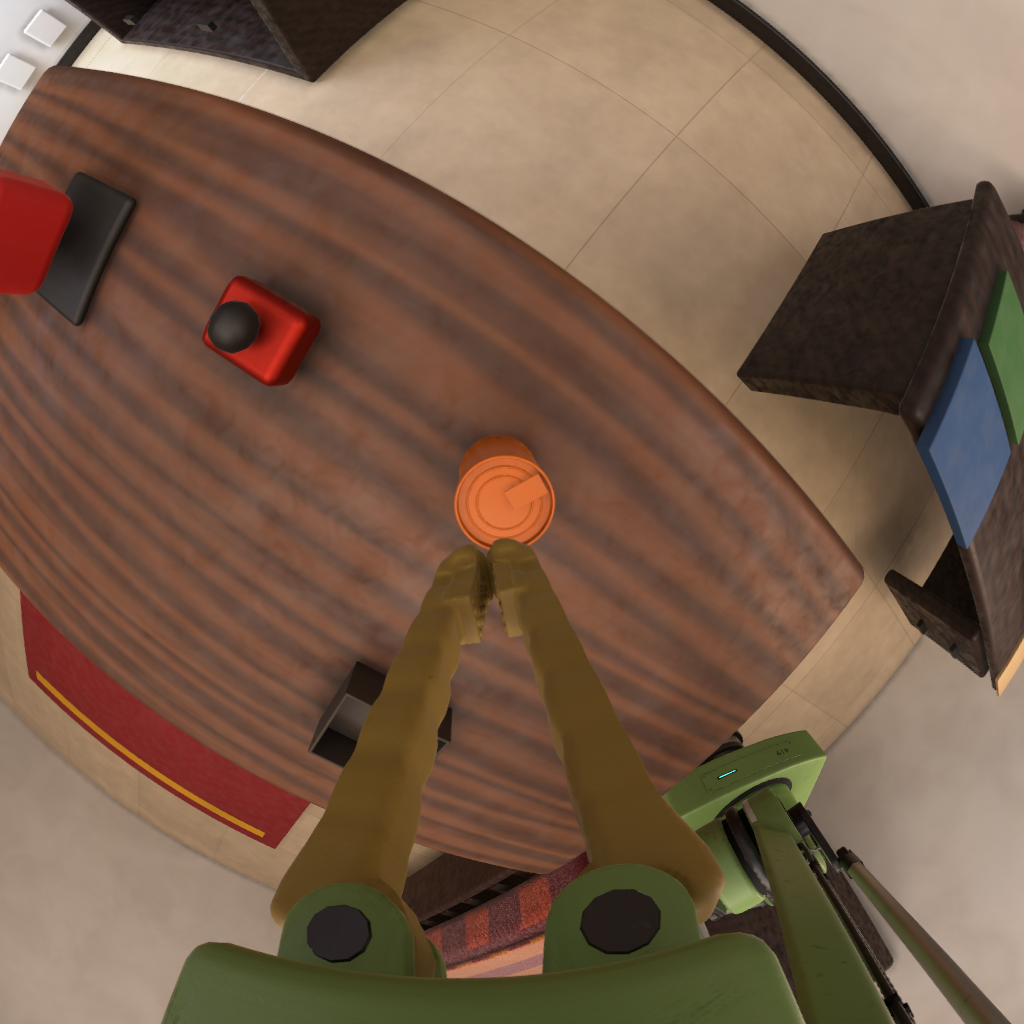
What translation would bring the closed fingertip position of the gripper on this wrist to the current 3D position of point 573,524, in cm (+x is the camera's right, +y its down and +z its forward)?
(6.0, -1.4, 19.2)

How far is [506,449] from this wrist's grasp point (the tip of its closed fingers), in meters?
0.126

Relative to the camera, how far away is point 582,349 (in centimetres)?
32.0

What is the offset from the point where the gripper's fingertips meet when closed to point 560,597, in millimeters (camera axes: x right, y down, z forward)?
(52, 52, 213)

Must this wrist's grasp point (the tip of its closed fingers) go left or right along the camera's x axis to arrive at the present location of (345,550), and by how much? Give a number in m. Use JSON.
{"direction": "left", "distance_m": 0.134}

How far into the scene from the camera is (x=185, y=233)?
25.3 cm

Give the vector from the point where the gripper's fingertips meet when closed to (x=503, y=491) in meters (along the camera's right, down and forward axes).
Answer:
(0.003, -0.037, 0.095)

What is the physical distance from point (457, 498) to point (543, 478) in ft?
0.176

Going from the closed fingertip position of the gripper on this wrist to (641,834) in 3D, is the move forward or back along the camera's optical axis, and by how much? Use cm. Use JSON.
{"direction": "back", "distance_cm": 12.4}

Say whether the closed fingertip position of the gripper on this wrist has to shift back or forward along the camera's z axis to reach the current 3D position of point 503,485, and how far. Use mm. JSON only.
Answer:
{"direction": "forward", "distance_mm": 93}

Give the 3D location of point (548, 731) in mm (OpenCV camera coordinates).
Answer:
(40, 241, 438)

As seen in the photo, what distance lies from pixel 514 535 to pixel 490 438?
3.58 inches

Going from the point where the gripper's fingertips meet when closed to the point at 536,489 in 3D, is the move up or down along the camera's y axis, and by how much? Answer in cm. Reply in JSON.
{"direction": "up", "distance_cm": 3.8}

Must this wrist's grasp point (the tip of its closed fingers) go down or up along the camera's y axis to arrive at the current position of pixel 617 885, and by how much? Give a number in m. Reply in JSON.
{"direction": "down", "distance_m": 0.021}

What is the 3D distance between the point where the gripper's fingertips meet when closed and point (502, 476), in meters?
0.102

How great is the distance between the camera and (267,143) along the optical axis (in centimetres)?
23.6

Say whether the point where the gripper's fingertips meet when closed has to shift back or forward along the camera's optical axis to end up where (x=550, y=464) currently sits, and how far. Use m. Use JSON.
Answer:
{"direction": "forward", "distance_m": 0.175}

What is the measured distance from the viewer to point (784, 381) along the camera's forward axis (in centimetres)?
76.4

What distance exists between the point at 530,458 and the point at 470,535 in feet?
0.207

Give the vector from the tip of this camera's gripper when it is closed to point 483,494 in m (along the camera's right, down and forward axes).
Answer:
(-0.009, -0.035, 0.094)
